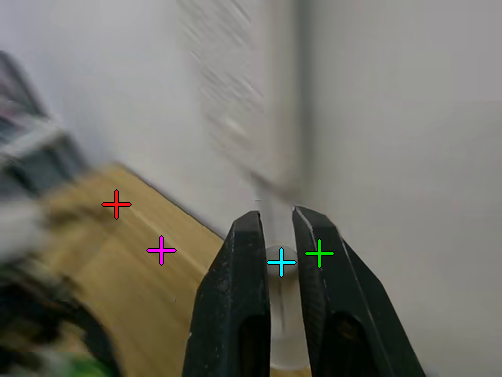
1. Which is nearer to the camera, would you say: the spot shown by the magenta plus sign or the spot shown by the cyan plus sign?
the spot shown by the cyan plus sign
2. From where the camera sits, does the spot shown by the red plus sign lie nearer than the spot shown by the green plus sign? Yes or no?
no
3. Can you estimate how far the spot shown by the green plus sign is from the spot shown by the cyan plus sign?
around 2.1cm
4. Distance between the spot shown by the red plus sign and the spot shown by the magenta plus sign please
around 16.9cm
